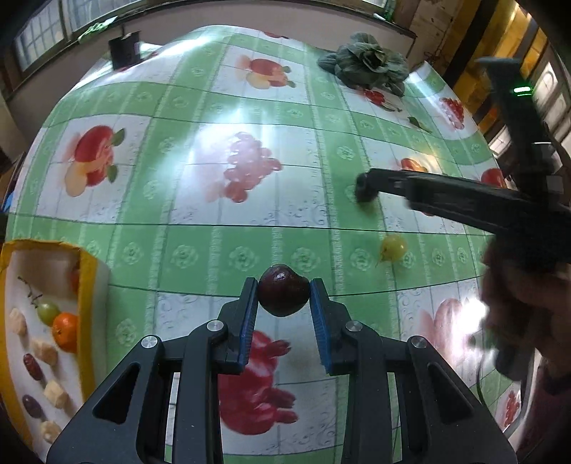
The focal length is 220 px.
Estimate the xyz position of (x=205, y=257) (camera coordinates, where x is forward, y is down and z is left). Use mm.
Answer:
(166, 19, 62)

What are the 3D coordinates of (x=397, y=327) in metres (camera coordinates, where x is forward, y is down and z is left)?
(0.161, 0.083, -0.100)

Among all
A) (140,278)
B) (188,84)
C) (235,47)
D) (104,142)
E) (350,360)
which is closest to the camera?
(350,360)

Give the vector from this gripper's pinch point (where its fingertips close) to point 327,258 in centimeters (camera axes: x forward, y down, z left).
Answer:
(4.9, -1.4, -3.7)

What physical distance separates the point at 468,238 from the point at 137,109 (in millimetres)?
453

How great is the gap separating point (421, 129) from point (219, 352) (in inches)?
16.66

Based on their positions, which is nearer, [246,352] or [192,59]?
[246,352]

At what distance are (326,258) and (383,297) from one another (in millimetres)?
63

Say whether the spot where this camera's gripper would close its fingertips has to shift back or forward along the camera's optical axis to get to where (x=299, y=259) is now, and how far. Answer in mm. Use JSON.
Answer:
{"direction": "forward", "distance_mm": 45}

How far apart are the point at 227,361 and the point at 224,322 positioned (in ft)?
0.06

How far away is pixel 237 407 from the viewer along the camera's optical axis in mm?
122

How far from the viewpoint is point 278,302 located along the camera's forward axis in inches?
4.46

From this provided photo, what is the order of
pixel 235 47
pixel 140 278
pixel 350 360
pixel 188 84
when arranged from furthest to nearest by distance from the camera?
pixel 235 47 → pixel 188 84 → pixel 140 278 → pixel 350 360

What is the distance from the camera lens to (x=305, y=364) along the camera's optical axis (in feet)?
0.47

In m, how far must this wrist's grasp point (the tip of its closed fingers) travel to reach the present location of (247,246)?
0.06

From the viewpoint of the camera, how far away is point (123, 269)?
15.2 cm

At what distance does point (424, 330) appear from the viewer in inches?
6.36

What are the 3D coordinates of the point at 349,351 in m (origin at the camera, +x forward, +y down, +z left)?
(0.070, 0.043, -0.024)

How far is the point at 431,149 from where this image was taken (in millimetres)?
279

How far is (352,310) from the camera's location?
6.45 inches

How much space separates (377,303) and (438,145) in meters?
0.31

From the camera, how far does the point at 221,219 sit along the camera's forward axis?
0.595ft

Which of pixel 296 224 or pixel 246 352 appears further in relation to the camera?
pixel 296 224

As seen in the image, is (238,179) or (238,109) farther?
(238,109)

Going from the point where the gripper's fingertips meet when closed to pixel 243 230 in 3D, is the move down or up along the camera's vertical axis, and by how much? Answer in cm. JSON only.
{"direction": "up", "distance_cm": 3.7}

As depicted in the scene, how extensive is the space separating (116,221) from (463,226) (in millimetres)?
405

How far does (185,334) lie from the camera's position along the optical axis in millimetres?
140
